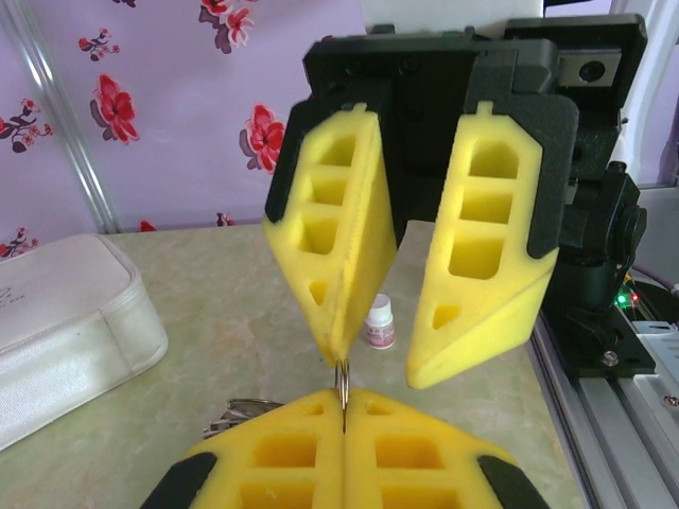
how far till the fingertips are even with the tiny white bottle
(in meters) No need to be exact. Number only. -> 0.25
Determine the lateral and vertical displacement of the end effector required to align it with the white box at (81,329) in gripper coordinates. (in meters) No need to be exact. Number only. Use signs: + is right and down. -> (-0.24, 0.17)
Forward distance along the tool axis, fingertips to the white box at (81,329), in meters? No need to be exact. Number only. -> 0.23
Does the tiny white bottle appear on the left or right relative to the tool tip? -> right
